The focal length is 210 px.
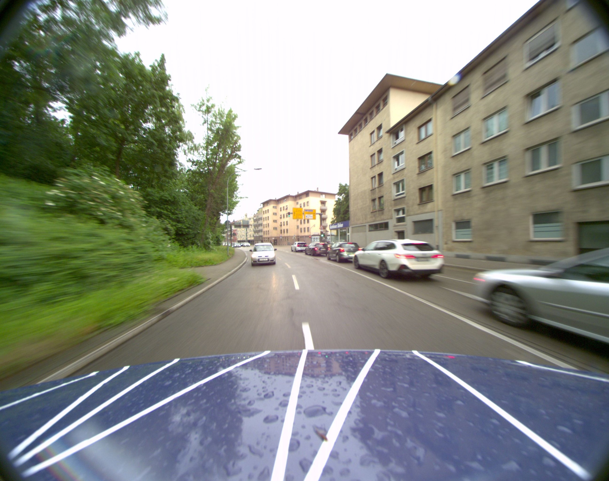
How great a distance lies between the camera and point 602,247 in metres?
9.01

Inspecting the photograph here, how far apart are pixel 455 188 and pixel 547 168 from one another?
4688 millimetres

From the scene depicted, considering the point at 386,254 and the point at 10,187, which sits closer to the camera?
the point at 386,254

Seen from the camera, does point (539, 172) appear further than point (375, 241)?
No

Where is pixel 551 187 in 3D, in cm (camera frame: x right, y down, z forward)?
(1201, -271, 1046)

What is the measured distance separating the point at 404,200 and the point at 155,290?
2137cm

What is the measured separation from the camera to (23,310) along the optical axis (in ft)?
11.1

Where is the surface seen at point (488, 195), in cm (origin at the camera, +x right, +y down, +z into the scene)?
(1144, -295, 1342)

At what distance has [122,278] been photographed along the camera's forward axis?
564cm

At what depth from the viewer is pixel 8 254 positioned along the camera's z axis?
3670mm

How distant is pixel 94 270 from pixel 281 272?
7.74 metres

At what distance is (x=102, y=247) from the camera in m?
5.58

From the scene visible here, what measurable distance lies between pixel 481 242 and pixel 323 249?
1210cm

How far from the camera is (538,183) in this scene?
1092 centimetres

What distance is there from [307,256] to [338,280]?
44.5 ft

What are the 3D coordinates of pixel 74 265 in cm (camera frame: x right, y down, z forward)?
(-517, 50, 477)

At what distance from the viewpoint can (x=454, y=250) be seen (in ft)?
52.2

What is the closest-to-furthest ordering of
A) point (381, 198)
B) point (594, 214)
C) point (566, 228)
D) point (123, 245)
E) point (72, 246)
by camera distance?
point (72, 246) < point (123, 245) < point (594, 214) < point (566, 228) < point (381, 198)

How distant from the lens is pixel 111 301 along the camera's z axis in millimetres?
4089

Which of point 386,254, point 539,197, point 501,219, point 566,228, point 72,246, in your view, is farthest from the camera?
point 501,219

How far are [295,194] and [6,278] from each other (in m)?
75.0

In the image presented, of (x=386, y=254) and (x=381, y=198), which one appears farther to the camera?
(x=381, y=198)

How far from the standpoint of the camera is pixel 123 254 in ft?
19.8
